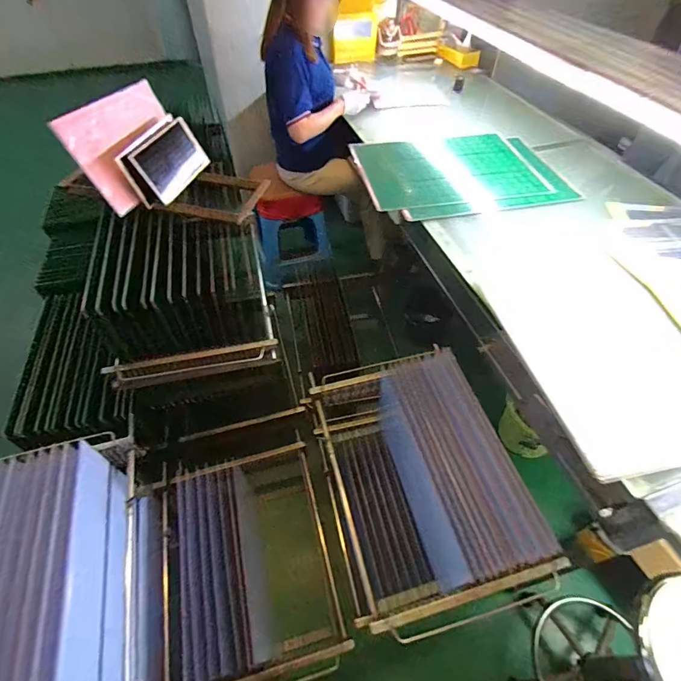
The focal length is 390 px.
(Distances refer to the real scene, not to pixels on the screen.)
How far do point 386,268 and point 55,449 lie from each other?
125.9cm

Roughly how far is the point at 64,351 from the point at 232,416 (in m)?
0.503

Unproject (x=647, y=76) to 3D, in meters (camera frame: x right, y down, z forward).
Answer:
(1.226, -1.055, 1.571)

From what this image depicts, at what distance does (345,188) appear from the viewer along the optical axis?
1807 mm

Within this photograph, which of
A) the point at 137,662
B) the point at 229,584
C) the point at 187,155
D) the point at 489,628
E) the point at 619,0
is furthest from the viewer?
the point at 619,0

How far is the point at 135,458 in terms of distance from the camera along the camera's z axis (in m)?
0.966

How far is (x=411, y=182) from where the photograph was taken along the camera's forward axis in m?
1.393

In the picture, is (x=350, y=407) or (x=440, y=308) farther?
(x=440, y=308)

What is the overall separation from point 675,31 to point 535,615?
2153 mm

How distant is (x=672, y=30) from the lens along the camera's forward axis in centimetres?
152.5

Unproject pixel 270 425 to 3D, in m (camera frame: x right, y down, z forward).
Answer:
(-0.232, 0.282, 1.303)

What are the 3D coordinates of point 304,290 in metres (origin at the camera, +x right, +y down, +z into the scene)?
(-0.145, -0.201, 1.568)

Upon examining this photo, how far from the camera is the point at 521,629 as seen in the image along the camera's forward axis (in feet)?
3.950

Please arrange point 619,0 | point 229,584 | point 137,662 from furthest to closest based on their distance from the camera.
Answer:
1. point 619,0
2. point 229,584
3. point 137,662

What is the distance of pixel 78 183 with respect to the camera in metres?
1.180

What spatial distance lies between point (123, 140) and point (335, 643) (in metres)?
1.306

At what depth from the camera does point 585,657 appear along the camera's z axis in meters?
1.092

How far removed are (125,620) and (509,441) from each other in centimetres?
127.4

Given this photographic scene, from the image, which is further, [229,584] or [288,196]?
[288,196]

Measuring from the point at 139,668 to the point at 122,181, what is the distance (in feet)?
3.539

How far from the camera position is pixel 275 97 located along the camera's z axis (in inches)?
56.97

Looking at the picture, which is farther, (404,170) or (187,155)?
(404,170)

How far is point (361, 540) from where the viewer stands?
1061 millimetres
